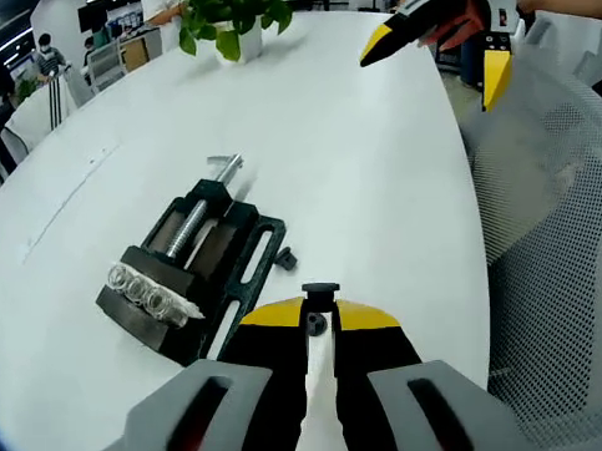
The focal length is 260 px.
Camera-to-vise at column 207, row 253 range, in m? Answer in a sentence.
The camera is separated from the vise at column 207, row 253 by 0.201 m.

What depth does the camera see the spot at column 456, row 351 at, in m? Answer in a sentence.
The spot at column 456, row 351 lies at roughly 0.152 m from the camera.

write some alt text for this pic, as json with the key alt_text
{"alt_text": "wrist camera view of a gripper with yellow and black fingertips over a white table with a black vise and a potted plant"}

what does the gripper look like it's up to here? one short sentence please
It seems to be handling small black parts near a vise on a table.

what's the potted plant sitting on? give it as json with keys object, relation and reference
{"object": "potted plant", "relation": "on", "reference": "white table"}

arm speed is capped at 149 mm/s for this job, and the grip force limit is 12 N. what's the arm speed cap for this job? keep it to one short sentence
The arm speed is capped at 149 mm/s.

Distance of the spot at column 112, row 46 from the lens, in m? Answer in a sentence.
The spot at column 112, row 46 appears at a camera distance of 1.901 m.

